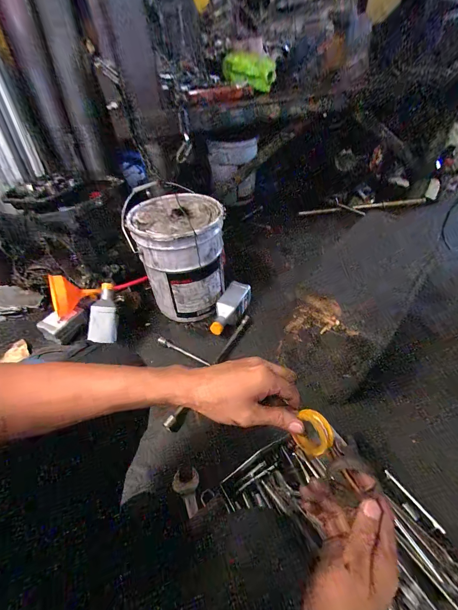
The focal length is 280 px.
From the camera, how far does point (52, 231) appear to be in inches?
39.41

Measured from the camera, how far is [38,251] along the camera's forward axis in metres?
1.069

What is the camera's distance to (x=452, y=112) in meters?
1.265

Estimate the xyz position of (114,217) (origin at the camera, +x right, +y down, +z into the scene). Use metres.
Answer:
(-0.420, -0.321, 1.023)

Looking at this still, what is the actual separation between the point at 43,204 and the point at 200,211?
1.774ft

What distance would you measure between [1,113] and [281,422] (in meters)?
1.175

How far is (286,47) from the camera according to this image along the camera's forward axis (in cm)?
120.0

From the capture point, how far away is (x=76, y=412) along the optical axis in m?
0.297

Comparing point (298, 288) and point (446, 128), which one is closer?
point (298, 288)

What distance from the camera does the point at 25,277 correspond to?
3.674 feet

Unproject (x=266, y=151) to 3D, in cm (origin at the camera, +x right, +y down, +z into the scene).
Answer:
(15.6, -64.8, 117.6)

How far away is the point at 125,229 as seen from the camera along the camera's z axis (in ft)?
2.714

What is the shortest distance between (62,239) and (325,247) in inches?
40.25

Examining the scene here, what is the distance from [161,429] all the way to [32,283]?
2.777 ft

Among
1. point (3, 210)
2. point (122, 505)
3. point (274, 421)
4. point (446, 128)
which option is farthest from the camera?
point (446, 128)

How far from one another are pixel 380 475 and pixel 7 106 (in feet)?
4.684

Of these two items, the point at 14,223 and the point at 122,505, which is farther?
the point at 14,223

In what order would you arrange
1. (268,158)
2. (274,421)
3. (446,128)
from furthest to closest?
(446,128) > (268,158) > (274,421)

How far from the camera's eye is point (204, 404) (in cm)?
30.1

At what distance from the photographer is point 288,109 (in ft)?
3.507

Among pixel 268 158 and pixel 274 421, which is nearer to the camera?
pixel 274 421

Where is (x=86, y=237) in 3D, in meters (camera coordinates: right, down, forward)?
(-0.538, -0.253, 1.046)

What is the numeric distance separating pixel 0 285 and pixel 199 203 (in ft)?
2.851
